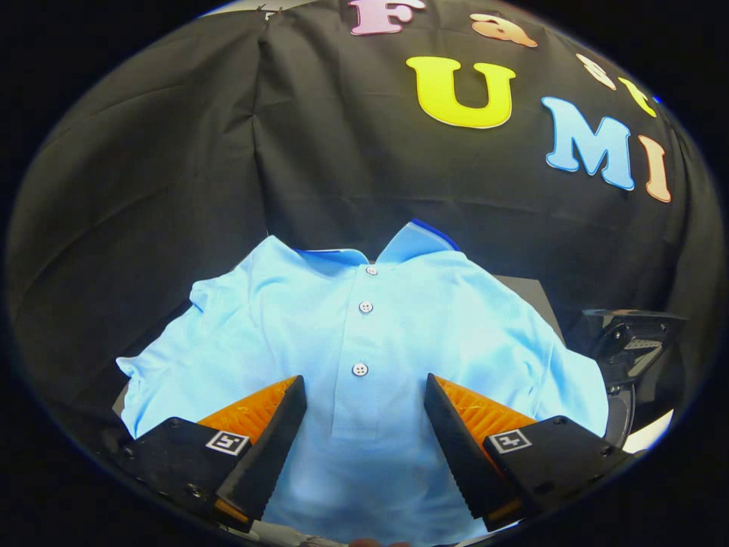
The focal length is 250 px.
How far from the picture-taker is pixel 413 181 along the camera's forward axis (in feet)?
2.189

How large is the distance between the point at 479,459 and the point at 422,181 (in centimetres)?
72.7

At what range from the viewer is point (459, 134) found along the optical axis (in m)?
0.559

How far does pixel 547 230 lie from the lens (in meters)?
0.613

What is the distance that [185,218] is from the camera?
53.3cm

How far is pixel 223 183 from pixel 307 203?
0.274 metres

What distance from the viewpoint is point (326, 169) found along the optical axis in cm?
66.8

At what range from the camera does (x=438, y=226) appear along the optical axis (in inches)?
28.56

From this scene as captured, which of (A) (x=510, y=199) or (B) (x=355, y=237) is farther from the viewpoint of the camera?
(B) (x=355, y=237)

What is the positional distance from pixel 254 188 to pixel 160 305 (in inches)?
19.32

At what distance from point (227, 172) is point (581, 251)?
113.8 centimetres

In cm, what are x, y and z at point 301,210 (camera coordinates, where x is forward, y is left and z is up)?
(74.6, 19.7, 22.8)

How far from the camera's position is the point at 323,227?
780mm

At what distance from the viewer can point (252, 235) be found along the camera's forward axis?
28.68 inches

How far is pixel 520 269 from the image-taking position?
0.715 m

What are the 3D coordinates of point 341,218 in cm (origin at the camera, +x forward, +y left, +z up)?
(75.8, 7.3, 19.8)

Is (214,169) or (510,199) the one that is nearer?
(214,169)

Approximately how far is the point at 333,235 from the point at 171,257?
0.509m

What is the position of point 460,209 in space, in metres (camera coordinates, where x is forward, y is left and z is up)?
(0.680, -0.284, 0.222)

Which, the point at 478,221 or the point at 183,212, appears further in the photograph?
the point at 478,221

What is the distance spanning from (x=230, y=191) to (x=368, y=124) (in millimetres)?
452
